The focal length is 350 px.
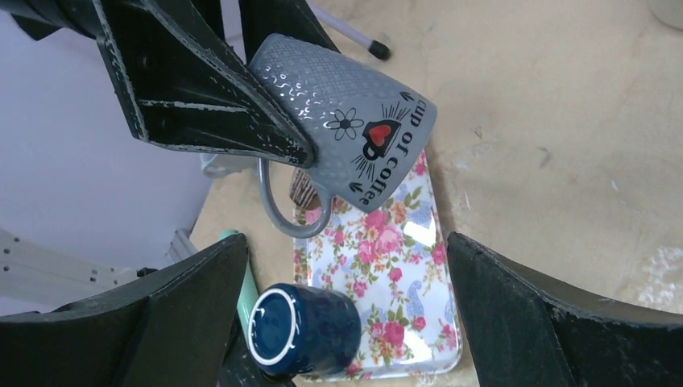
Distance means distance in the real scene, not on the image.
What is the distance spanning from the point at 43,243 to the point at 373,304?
67.5 cm

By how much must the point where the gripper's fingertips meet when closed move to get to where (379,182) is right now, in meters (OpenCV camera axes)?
(0.017, -0.033, 0.014)

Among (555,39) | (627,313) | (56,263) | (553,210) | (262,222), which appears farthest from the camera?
(262,222)

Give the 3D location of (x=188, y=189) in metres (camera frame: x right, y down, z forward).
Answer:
(-0.364, -0.021, 0.793)

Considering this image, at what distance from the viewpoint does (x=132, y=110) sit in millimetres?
153

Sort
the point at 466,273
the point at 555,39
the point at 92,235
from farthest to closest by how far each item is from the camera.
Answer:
the point at 92,235, the point at 555,39, the point at 466,273

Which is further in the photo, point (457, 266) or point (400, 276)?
point (400, 276)

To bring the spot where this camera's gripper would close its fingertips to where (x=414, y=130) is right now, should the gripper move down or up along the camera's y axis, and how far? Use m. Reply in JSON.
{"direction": "up", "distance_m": 0.057}

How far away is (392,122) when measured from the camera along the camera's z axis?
15.5 centimetres

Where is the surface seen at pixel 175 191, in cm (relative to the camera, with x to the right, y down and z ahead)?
(-38.5, -1.5, 77.9)

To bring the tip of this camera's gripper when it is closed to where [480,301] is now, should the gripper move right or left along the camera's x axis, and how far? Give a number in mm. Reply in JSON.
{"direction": "right", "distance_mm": 44}

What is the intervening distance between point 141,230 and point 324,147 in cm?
75.3

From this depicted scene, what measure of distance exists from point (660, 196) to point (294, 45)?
0.842 feet

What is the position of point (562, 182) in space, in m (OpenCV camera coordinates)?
(0.172, -0.013, 0.278)

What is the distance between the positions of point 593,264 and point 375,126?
0.674 feet

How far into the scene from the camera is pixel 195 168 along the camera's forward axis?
0.788 metres

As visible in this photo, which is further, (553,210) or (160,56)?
(553,210)

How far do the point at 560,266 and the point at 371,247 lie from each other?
0.186 meters

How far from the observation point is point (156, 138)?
0.536ft

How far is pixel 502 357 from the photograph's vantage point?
0.096m

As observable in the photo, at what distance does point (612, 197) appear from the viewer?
0.829 ft

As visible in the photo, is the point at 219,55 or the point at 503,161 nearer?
the point at 219,55

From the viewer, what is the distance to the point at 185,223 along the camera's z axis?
816 millimetres

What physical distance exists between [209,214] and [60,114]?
30.8 cm

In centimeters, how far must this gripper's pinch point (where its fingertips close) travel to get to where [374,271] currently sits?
23.8

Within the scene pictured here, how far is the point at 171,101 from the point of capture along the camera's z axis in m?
0.154

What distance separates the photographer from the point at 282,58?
0.534 feet
